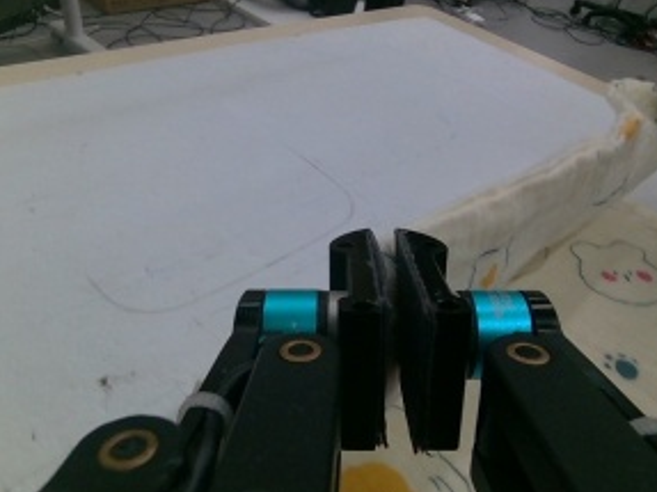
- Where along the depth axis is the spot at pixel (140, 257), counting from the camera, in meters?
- Roughly 0.233m
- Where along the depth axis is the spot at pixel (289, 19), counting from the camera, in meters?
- Roughly 2.239m
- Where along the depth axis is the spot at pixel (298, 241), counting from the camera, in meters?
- Roughly 0.257m
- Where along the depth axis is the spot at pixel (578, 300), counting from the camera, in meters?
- Roughly 0.254m
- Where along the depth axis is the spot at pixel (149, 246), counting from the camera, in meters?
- Roughly 0.240m
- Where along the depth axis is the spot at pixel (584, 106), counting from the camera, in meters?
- Roughly 0.448m
